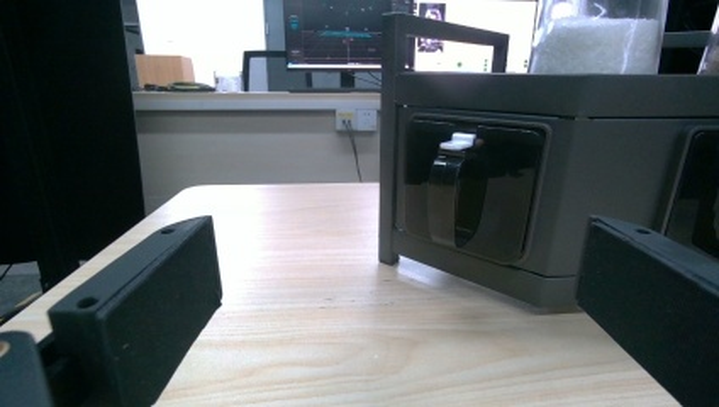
From this vantage point, how far off is the black hook @ (455, 192)?
177 mm

How much distance lies between the black hook @ (455, 192) and the spot at pixel (614, 48), point to point?
100 mm

Depth order question: does the spot at pixel (614, 48) come after the spot at pixel (343, 133) going away from the camera?
Nope

